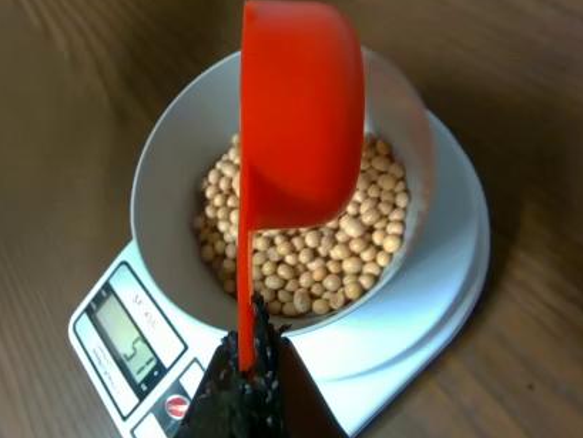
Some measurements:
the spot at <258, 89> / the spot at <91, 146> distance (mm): 264
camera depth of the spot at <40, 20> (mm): 400
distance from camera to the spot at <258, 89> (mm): 105
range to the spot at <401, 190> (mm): 194
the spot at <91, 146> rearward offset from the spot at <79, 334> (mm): 67
